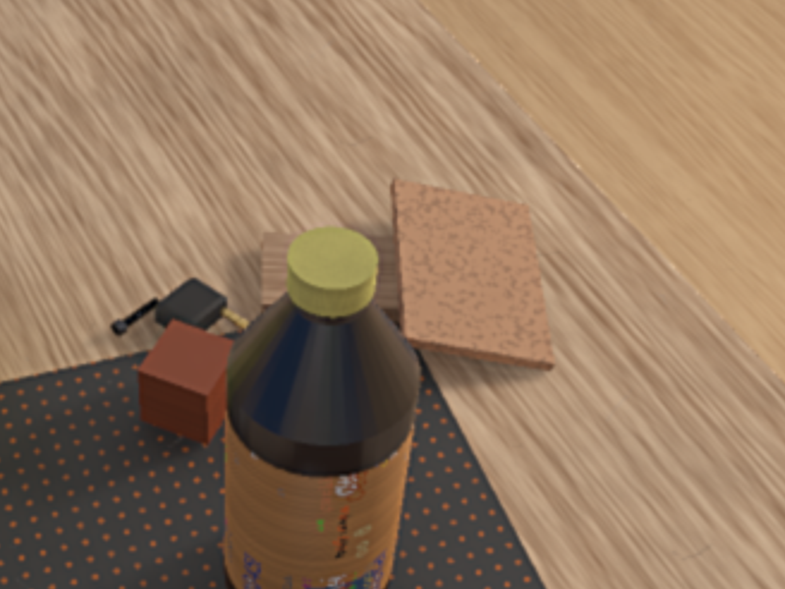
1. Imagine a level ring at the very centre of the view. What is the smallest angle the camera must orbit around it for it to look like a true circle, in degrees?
45
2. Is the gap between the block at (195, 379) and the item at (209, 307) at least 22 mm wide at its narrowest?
no
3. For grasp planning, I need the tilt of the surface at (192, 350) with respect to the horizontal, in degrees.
0
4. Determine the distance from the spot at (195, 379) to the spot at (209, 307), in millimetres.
67
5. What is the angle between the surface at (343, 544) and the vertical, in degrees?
0
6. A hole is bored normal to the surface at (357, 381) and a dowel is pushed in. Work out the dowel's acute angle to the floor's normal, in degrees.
59
